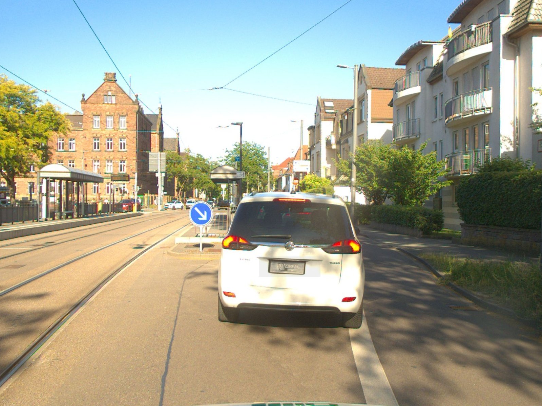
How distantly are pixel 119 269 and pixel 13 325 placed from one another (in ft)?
18.3

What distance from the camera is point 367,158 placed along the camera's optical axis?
112 feet

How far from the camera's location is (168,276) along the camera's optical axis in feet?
36.2

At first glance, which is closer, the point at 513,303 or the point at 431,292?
the point at 513,303

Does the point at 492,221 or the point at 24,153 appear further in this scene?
the point at 24,153

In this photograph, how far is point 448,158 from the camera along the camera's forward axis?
2890cm

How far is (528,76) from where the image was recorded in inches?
948

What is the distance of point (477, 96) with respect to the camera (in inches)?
1042

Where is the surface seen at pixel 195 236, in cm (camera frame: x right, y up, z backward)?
(-249, -104, -1792)

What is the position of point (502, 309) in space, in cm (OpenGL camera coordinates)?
(345, -151, -821)

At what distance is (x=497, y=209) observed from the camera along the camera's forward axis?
16783 millimetres

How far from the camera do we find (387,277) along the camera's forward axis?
11.7m

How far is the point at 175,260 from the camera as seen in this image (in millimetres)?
14368

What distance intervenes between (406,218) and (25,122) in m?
44.9

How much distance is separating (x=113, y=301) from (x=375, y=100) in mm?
44514

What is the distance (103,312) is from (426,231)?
60.4ft

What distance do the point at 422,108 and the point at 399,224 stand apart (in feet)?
38.3

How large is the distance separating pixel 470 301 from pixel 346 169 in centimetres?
2601

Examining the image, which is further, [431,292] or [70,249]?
[70,249]

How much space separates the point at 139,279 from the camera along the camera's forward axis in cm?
1066

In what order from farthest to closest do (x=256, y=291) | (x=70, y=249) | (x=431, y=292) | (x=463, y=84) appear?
(x=463, y=84) > (x=70, y=249) > (x=431, y=292) > (x=256, y=291)

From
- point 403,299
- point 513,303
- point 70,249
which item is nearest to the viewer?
point 513,303

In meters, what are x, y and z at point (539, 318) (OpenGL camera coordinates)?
(3.41, -1.40, -6.98)
